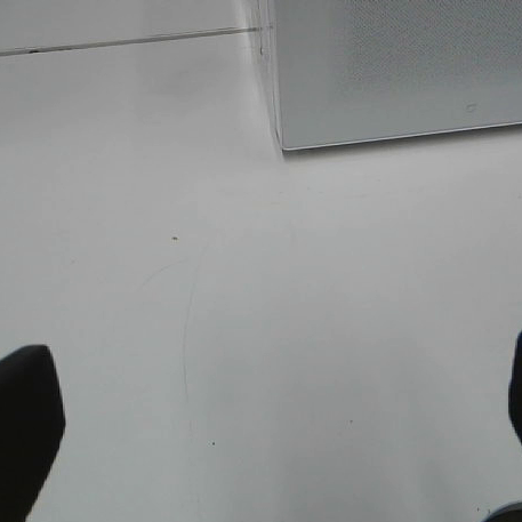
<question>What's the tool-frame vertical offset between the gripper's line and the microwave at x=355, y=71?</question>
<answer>Up: 4.5 cm</answer>
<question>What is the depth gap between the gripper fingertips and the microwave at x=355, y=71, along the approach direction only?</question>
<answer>Roughly 36.9 cm</answer>
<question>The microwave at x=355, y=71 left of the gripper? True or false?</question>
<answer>False</answer>
